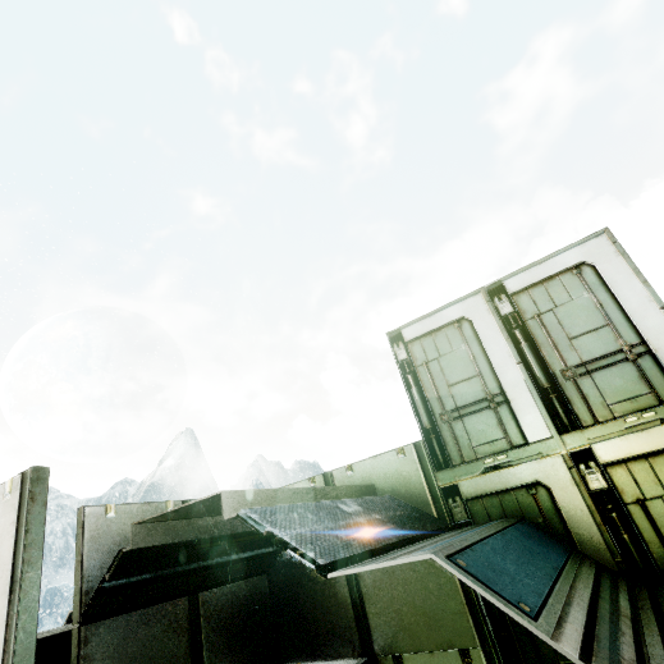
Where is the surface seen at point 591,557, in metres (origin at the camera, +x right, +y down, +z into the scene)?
(3.12, 2.73, 5.23)

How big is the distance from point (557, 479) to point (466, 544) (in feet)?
9.25

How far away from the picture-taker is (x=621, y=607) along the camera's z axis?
148 inches

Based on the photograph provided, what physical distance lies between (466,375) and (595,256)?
2.45 metres

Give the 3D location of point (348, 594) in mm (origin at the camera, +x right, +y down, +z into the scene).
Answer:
(238, 4192, 6600)

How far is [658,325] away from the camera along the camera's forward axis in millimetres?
5522

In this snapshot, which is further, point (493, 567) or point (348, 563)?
point (348, 563)

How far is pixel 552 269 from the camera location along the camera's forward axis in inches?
250

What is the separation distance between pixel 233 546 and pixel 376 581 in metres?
2.28

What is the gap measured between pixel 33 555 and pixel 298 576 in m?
5.01

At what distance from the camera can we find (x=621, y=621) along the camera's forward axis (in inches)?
134

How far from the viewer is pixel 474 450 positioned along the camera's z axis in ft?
20.5

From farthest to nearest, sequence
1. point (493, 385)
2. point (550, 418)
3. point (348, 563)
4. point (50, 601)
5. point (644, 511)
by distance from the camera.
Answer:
1. point (50, 601)
2. point (493, 385)
3. point (550, 418)
4. point (644, 511)
5. point (348, 563)

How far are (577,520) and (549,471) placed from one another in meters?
0.61

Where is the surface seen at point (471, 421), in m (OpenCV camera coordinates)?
(2.08, 1.36, 6.38)

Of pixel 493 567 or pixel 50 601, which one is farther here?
pixel 50 601

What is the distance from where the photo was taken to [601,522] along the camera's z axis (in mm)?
5272

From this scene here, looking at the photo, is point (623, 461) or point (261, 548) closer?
point (623, 461)

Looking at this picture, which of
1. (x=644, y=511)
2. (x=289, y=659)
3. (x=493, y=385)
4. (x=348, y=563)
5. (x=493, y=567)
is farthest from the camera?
(x=289, y=659)

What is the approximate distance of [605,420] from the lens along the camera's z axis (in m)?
5.55

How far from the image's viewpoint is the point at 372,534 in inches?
177

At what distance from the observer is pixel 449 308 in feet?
23.0

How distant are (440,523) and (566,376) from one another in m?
2.68
